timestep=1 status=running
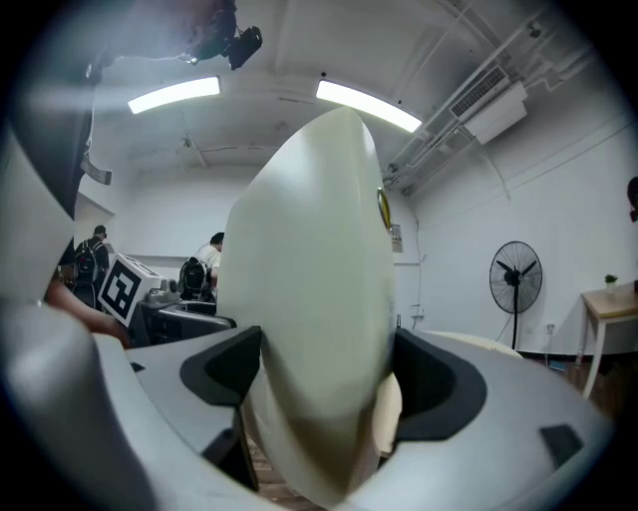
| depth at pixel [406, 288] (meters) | 2.47 |
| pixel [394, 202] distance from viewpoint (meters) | 2.74 |
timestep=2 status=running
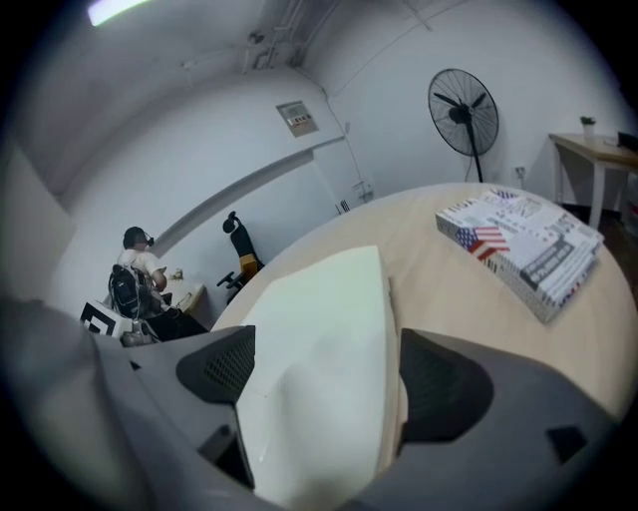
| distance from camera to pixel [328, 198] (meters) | 2.15 |
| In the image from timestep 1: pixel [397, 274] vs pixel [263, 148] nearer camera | pixel [263, 148] |
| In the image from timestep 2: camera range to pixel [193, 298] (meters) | 1.16 |
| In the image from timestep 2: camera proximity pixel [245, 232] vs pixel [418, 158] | pixel [245, 232] |
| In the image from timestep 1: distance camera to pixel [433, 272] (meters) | 2.32 |
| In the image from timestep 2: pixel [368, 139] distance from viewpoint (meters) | 1.80 |
